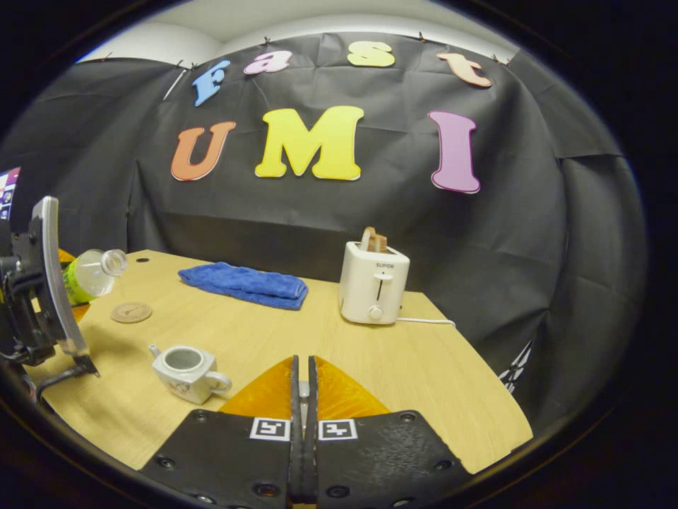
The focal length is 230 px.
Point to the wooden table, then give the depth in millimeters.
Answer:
(418, 382), 272 millimeters

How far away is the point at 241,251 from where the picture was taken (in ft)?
2.388

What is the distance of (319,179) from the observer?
657mm

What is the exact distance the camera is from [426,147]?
56.3 centimetres

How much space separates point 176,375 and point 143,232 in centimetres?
100.5

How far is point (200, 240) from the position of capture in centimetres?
73.7

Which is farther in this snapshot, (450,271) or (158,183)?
(158,183)

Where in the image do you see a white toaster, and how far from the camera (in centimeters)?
[373, 283], 44.3 centimeters

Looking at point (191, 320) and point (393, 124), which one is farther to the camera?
point (393, 124)

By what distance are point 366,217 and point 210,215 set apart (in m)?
0.552

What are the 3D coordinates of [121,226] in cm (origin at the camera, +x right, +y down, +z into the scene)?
(-102.0, -16.7, 67.4)

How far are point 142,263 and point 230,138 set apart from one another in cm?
63.2

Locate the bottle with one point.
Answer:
[90, 271]

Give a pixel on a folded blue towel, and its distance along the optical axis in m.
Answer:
[244, 283], 0.537 m

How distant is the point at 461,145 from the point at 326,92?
0.493 metres

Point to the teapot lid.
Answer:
(300, 389)

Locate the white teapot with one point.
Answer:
[186, 368]

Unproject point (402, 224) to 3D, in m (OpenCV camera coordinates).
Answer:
(0.189, -0.099, 0.634)

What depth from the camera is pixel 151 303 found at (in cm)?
35.7

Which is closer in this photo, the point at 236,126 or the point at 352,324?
the point at 352,324

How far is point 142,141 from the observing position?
24.98 inches

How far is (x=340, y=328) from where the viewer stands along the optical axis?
0.439m

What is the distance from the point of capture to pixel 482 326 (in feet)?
1.990
